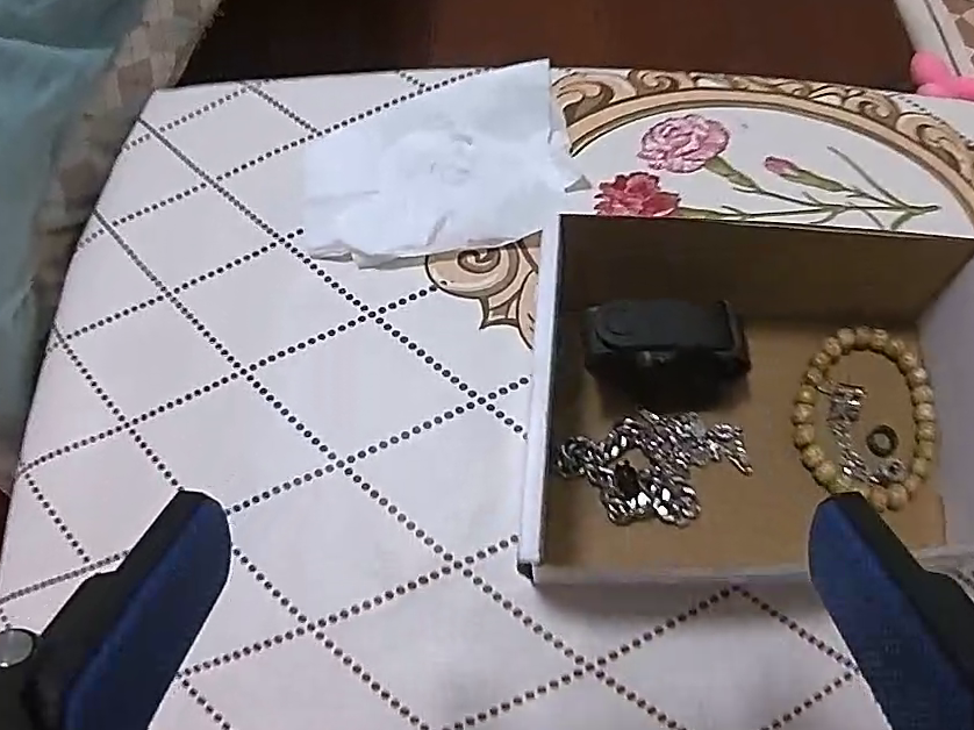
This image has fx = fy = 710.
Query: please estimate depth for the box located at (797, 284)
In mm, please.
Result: 271
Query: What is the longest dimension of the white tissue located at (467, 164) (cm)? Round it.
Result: 13
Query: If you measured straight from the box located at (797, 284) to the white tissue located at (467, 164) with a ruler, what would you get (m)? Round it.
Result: 0.16
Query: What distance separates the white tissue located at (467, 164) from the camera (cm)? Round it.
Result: 34
